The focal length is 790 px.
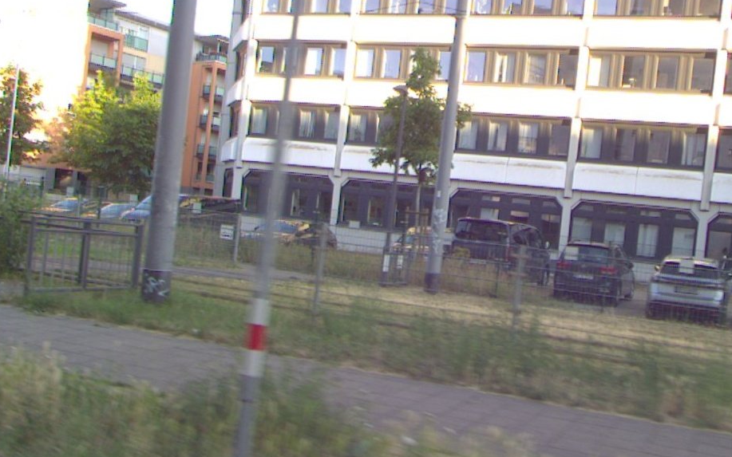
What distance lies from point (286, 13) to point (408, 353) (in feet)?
16.0

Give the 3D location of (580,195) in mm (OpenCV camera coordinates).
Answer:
(9795, -1460, 35051)

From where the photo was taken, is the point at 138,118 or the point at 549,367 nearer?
the point at 549,367

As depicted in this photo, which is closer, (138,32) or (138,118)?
(138,118)

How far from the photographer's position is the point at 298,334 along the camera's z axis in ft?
29.3

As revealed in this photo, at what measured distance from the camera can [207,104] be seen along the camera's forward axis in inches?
3132

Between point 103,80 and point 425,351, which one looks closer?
point 425,351

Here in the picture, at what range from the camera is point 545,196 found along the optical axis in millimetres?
35792

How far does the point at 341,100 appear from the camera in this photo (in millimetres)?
40697

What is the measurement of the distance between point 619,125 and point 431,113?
1758 cm

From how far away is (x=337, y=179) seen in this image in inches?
1605

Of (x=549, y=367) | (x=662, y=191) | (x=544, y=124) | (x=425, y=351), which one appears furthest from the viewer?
(x=544, y=124)

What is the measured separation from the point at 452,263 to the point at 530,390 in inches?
537

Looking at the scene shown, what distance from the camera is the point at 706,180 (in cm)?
3249

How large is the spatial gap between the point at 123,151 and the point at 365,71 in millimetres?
15781

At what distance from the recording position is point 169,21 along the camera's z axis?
32.1ft

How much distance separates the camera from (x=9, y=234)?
39.1ft

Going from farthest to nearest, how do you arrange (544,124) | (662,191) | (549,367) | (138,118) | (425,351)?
(138,118) > (544,124) > (662,191) > (425,351) > (549,367)

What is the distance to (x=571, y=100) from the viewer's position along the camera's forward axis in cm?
3520

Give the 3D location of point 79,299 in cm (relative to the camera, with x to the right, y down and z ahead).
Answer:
(-354, 86, 1027)

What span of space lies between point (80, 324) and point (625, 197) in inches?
1150

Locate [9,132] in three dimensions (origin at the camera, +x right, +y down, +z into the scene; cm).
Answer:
(-1828, -475, 4316)

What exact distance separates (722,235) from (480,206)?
11.7 meters
